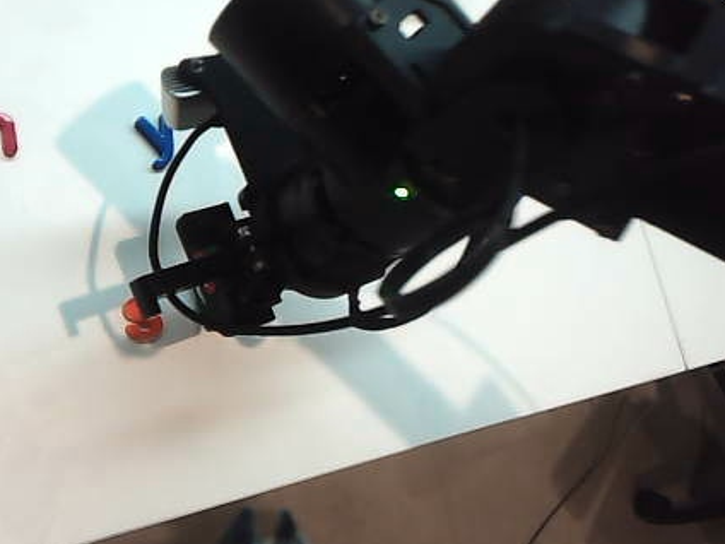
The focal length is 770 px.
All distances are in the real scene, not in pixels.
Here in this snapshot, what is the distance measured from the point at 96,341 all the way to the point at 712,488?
181.3 cm

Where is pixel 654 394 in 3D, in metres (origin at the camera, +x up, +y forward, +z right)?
(-0.283, 1.851, 0.677)

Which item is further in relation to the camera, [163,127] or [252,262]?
[163,127]

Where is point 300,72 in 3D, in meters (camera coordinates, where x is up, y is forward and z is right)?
(0.064, 0.245, -0.020)

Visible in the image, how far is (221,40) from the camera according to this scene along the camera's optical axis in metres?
0.252

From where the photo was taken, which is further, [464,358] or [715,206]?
[464,358]

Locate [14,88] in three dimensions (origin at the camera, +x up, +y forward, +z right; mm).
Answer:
(101, 418, -191)

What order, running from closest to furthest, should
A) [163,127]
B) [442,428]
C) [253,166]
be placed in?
1. [253,166]
2. [163,127]
3. [442,428]

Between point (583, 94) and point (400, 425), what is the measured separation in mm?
333

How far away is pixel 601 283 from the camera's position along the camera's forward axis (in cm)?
63.0

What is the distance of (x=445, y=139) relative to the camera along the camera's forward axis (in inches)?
8.84

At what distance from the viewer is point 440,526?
146.4 cm

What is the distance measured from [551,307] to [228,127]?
0.335 m

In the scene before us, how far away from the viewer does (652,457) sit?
179.8cm

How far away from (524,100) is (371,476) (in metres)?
1.275

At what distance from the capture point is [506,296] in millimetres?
573

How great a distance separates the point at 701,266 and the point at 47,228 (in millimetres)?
555

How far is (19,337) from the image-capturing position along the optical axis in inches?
15.39

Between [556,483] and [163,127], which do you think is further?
[556,483]

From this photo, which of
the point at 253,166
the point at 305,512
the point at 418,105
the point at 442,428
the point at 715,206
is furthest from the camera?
the point at 305,512

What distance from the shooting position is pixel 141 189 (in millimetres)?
443

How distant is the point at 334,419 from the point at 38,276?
0.189 m

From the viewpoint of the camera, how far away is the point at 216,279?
33.9 cm
